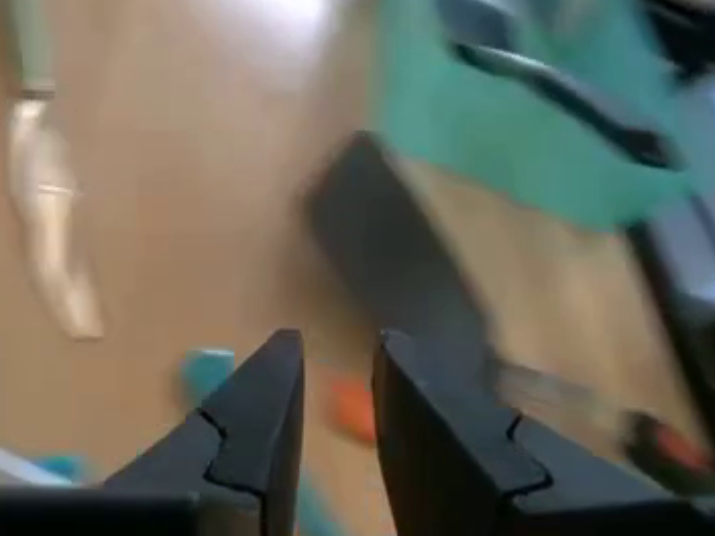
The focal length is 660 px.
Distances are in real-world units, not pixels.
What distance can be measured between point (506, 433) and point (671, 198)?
380mm

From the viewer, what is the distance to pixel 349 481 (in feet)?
0.82

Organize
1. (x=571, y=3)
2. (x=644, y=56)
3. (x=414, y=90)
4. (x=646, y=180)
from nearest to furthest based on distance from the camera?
(x=414, y=90)
(x=646, y=180)
(x=644, y=56)
(x=571, y=3)

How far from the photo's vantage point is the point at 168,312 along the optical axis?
0.25 meters

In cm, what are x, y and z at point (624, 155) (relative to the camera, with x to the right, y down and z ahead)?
(14.2, -6.1, 37.3)

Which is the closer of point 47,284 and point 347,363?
point 47,284

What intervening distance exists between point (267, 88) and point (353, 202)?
0.12 m

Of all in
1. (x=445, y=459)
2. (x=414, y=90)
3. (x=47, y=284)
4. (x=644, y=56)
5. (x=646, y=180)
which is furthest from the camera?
(x=644, y=56)

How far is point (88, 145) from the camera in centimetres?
27.7

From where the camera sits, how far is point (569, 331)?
36.7 cm

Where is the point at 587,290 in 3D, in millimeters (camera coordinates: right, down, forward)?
(129, 12, 397)

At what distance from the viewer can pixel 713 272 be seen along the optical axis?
0.47m

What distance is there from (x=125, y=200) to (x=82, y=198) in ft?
0.06

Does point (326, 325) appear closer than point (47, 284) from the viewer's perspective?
No

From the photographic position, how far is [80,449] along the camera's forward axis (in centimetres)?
20.6

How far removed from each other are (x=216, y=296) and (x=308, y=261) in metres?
0.05

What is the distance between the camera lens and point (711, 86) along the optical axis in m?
0.76

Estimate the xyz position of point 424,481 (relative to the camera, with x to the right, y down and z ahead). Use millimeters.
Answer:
(8, 25, 80)

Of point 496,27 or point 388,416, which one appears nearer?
point 388,416

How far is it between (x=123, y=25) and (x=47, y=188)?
0.409 ft

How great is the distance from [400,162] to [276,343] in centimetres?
29.2

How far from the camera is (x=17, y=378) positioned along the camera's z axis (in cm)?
20.8

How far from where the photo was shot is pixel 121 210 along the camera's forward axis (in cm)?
26.6
